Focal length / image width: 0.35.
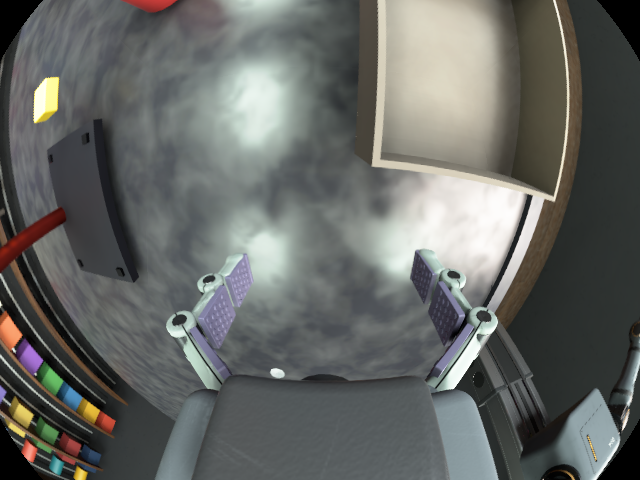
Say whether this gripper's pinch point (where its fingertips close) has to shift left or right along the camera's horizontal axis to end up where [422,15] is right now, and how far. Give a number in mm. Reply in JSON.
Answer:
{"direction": "right", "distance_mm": 56}

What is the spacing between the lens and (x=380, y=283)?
0.20 meters

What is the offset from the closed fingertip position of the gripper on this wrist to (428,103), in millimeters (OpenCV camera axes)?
(59, -99, -34)

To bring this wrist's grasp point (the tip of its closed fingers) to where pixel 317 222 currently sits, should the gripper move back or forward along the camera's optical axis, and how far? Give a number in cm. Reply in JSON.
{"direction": "forward", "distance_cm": 3.6}

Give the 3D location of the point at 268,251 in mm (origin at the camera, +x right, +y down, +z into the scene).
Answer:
(-45, 10, 188)

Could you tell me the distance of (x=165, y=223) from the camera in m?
0.18

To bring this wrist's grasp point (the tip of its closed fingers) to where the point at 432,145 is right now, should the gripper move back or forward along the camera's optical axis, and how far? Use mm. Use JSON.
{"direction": "back", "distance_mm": 22}

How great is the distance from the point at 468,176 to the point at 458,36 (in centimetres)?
10.6

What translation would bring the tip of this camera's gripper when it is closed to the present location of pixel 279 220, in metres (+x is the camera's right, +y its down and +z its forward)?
(-0.039, -0.032, 0.035)

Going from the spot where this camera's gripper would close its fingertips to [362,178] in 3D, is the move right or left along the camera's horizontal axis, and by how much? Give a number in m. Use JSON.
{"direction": "right", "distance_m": 0.024}

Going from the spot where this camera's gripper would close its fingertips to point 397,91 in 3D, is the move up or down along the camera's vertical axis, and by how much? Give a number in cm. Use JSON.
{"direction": "up", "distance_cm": 10.3}

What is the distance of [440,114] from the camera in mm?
107

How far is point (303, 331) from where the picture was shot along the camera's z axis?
0.780 ft

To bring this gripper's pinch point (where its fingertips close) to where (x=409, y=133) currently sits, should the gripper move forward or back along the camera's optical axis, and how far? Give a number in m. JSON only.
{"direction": "back", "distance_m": 0.024}

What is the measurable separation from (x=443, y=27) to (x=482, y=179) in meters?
0.11

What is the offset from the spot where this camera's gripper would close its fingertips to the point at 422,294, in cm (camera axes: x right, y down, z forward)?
(5.3, 1.5, -2.1)

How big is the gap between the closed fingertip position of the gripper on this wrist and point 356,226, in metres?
0.05

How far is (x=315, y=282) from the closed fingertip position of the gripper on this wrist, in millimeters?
69

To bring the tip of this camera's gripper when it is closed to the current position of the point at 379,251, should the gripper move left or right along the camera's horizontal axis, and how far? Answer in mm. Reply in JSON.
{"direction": "right", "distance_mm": 44}

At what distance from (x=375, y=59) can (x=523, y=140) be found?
13.2cm
